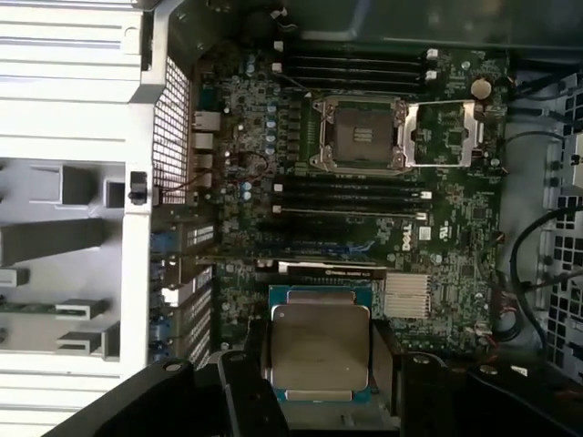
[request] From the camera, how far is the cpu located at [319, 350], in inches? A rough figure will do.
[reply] Roughly 6 in from the viewpoint.
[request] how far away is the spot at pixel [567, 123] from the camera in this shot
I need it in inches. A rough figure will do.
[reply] Somewhere near 14 in.
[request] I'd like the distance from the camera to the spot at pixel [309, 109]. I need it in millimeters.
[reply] Depth: 356 mm.
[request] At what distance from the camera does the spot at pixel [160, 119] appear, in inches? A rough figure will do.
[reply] Around 10 in.
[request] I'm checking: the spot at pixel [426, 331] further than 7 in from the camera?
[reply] yes
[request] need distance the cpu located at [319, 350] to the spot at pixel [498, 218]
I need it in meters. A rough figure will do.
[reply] Around 0.29 m.
